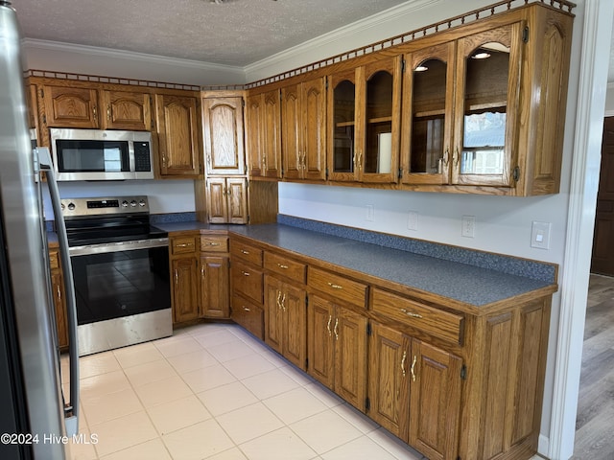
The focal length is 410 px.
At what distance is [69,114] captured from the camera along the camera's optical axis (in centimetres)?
334

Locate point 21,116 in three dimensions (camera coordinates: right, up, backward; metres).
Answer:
(-0.54, 0.22, -0.79)

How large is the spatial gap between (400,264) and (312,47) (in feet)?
7.04

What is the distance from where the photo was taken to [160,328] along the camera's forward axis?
3.60 meters

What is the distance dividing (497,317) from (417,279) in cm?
43

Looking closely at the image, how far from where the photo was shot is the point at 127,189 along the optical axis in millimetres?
3912

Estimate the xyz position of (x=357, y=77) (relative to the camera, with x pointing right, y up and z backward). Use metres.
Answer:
(0.32, 0.96, -2.60)

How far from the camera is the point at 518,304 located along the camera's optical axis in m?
1.85

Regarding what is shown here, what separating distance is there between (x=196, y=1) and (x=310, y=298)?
1981 millimetres

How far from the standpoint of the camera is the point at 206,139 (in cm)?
394

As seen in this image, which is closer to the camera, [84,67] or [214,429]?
[214,429]

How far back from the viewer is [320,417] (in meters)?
2.48

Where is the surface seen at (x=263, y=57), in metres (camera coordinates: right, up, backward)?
(-0.42, 1.67, -3.97)

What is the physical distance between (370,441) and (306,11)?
8.82 ft

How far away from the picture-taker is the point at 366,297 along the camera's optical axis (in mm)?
2238

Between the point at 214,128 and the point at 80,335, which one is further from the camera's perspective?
the point at 214,128

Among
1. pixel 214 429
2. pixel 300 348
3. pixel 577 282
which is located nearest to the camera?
pixel 577 282

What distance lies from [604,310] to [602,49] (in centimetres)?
345

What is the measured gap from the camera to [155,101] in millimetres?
3680

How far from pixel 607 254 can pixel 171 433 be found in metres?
5.84

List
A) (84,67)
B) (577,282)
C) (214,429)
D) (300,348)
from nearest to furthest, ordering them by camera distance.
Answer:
(577,282)
(214,429)
(300,348)
(84,67)

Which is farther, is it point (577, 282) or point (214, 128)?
point (214, 128)

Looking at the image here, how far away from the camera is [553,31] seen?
1778 mm
